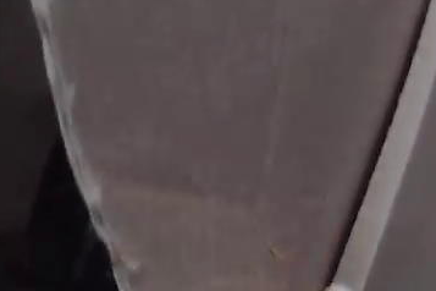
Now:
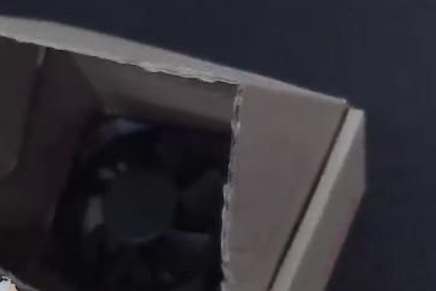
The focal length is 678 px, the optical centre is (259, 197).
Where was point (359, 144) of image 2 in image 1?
out of view
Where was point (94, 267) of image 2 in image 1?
[102, 286]
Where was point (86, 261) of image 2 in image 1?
[90, 279]
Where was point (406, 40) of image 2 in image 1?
out of view
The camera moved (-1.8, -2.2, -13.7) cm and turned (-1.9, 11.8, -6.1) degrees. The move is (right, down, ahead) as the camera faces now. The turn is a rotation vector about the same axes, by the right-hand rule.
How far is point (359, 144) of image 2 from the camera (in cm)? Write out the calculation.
In image 1: out of view, so can't triangulate
Depth by eye ~ 29.6 cm
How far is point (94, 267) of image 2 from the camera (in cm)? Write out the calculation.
In image 1: (102, 286)
Lens distortion: too large to triangulate
Depth by eye ~ 36.4 cm
